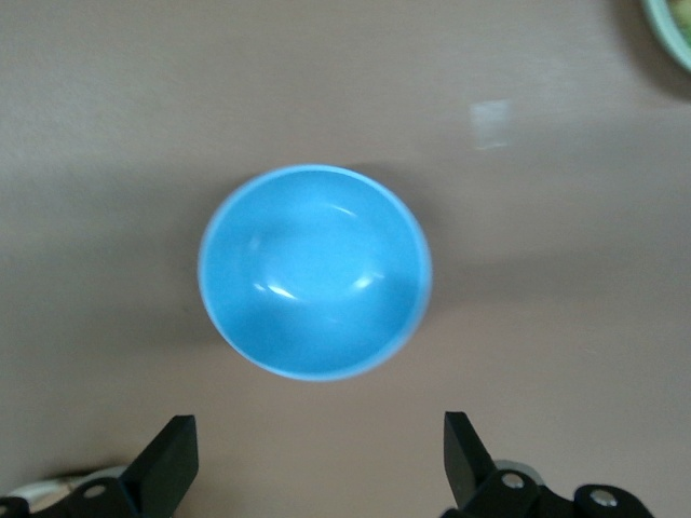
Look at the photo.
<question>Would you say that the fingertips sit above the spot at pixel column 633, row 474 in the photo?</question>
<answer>yes</answer>
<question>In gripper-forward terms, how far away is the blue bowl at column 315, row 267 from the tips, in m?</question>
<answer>0.128 meters</answer>
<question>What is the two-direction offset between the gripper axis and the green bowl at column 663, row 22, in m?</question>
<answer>0.192 meters right, then 0.194 meters up</answer>
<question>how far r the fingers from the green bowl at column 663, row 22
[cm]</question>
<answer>28.9 centimeters</answer>
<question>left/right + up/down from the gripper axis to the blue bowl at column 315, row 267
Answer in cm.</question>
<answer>1.3 centimeters left, then 4.9 centimeters up</answer>
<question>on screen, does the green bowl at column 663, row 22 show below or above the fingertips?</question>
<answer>above</answer>
